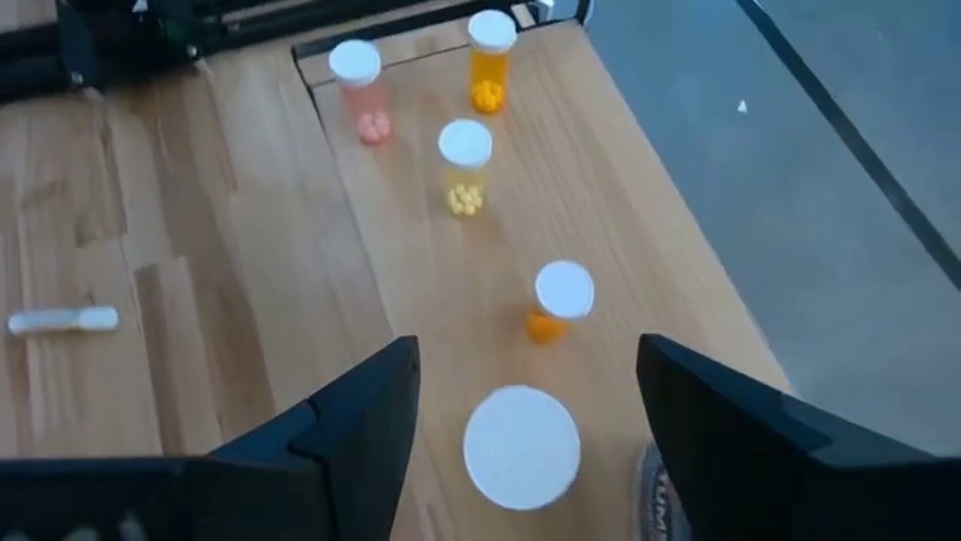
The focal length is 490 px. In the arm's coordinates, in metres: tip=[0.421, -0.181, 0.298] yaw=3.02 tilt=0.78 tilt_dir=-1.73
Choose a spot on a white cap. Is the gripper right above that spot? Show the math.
White cap: pixel (521, 441)
Spot straight below the gripper: (508, 410)
Error right in the picture: about 0.004 m
Error up in the picture: about -0.012 m
Picture right, in the arm's axes = (cos(yaw), sin(yaw)) = (cos(3.02), sin(3.02)) = (-0.993, 0.121)
Picture up, in the arm's axes = (-sin(yaw), cos(yaw)) = (-0.121, -0.993)
Move = error right * picture right + error up * picture up = 0.004 * (-0.993, 0.121) + (-0.012) * (-0.121, -0.993) = (-0.003, 0.012) m
Goal = tip + move = (0.421, -0.181) + (-0.003, 0.012) = (0.418, -0.169) m
Length of the move = sqrt((-0.003)^2 + 0.012^2) = 0.012 m
Lined up (within 0.02 m)? 0.012 < 0.02, so yes
